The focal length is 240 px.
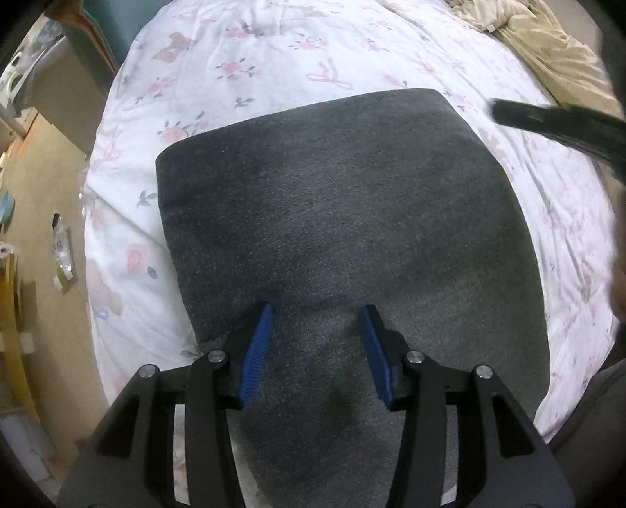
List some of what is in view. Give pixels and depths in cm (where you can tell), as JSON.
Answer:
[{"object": "floor", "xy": [39, 235]}, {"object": "blurred black bar", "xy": [505, 111]}, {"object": "dark grey pants", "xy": [333, 219], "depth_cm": 12.1}, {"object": "flowered sheet", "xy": [274, 59], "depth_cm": 20.8}]

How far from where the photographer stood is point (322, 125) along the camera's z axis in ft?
0.443

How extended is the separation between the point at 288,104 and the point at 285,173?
114 mm

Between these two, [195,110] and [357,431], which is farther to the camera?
[195,110]

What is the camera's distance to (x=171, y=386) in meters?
0.060

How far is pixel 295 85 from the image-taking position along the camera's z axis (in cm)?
20.0

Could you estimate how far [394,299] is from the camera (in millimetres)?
115

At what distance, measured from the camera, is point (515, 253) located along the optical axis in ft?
0.416

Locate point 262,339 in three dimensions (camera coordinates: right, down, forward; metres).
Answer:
(-0.021, 0.036, 0.093)

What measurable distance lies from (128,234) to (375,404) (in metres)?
0.194

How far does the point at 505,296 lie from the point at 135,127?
345mm

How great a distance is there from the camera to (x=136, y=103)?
17.5 centimetres

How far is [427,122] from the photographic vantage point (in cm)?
14.3

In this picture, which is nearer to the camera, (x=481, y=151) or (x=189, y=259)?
(x=189, y=259)

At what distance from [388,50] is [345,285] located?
337mm

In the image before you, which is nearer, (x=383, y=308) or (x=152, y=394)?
(x=152, y=394)

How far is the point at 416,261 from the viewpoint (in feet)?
0.393

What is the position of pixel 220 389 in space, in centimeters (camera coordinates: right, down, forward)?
(-2.9, 4.2, 6.1)
